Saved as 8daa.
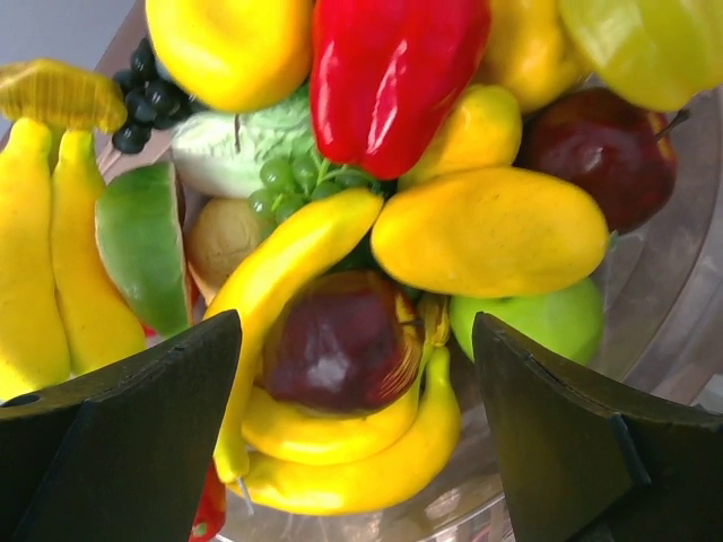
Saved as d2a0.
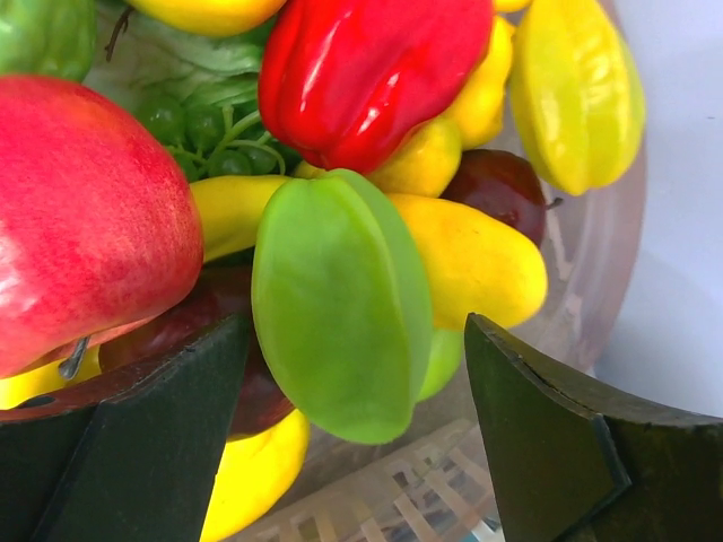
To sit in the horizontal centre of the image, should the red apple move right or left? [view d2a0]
Right
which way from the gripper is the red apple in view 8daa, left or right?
Right
